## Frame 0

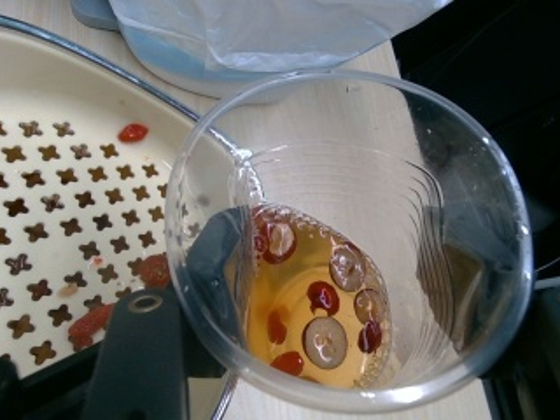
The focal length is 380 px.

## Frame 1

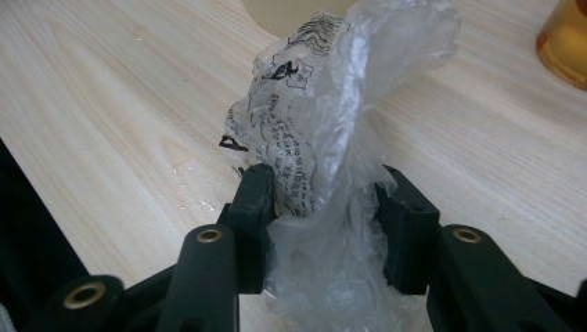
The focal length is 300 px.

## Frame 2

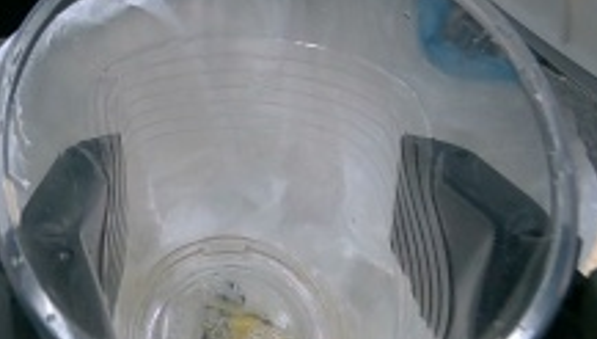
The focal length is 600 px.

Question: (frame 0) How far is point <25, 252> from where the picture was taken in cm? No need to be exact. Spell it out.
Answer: Fourteen centimetres

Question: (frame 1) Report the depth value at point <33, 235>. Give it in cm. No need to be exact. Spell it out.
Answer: Fifteen centimetres

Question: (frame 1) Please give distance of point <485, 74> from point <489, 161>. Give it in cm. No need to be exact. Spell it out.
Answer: Four centimetres

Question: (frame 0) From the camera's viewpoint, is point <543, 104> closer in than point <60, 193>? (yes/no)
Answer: No

